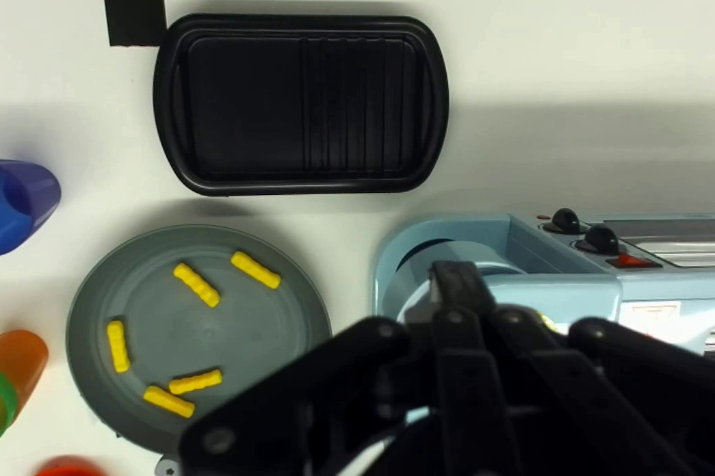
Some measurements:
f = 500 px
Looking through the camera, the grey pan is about 52.6 cm away.
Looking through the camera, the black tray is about 46.2 cm away.
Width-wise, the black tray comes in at 15.5 cm.
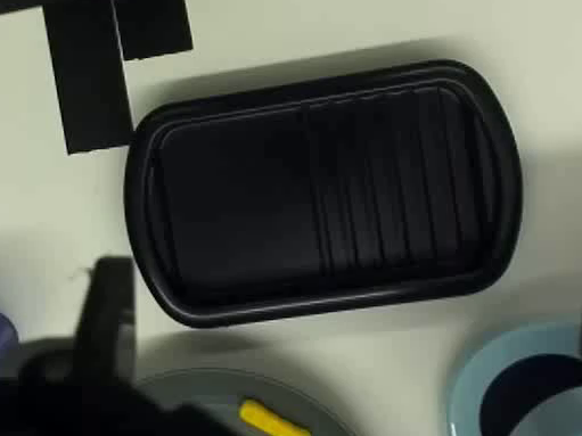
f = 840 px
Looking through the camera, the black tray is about 57.2 cm away.
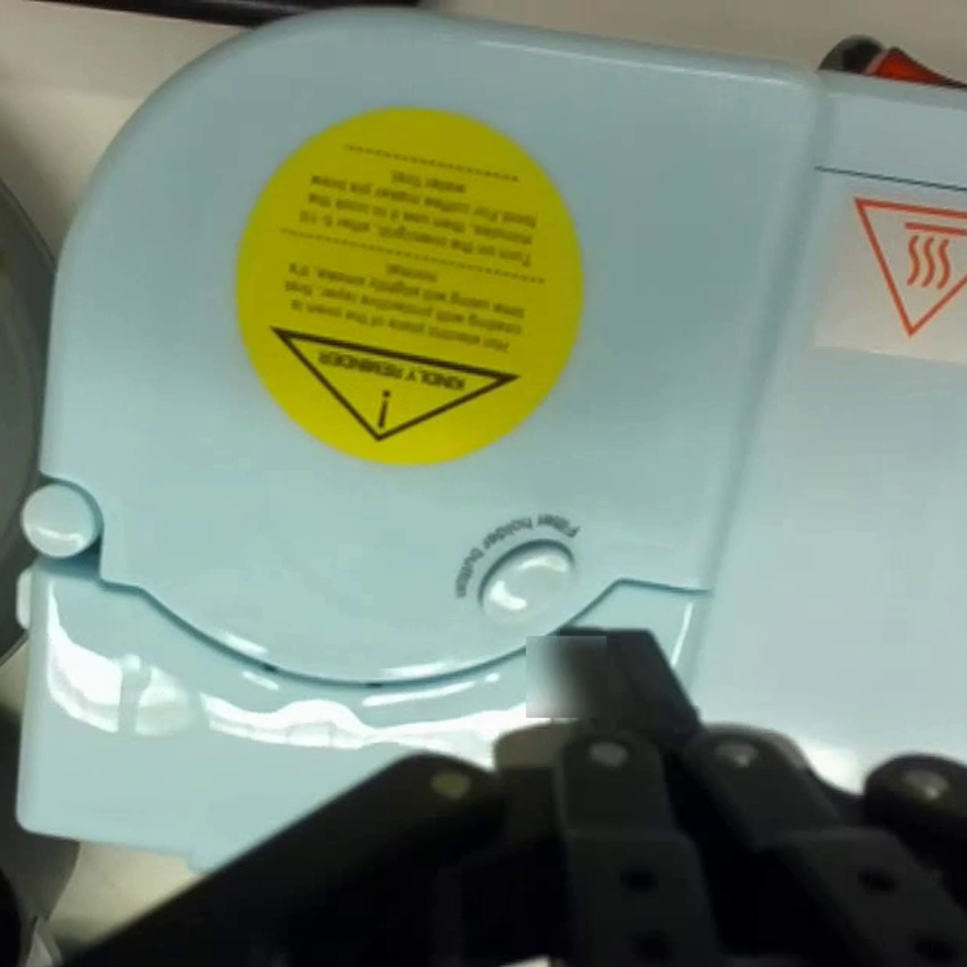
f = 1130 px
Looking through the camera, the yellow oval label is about 21.1 cm away.
